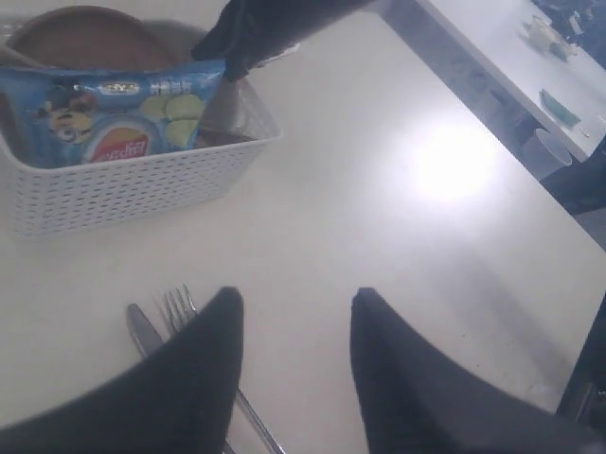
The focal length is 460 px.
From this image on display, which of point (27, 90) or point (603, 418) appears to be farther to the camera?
point (603, 418)

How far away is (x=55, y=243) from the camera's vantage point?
0.358m

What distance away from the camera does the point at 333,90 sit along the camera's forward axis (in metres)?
0.735

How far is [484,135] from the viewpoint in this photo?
0.934 m

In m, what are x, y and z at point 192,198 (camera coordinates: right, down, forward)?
(-0.101, -0.007, 0.432)

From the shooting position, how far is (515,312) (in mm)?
597

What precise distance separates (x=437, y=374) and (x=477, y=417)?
0.048 feet

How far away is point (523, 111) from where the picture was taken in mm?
1327

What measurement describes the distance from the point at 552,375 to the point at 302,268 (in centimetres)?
33.7

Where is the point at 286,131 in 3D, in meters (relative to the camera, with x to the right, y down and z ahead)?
(-0.020, -0.096, 0.600)

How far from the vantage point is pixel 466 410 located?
0.210ft

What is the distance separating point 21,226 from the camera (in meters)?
0.330

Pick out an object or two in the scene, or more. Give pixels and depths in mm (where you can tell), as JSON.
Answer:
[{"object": "chip bag", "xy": [114, 113]}, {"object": "fork", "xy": [175, 305], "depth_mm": 370}]

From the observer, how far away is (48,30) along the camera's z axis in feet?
1.055

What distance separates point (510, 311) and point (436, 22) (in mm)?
1127

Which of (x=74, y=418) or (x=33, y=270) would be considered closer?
(x=74, y=418)

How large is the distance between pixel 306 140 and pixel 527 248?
0.392 meters

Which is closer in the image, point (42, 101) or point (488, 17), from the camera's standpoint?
point (42, 101)
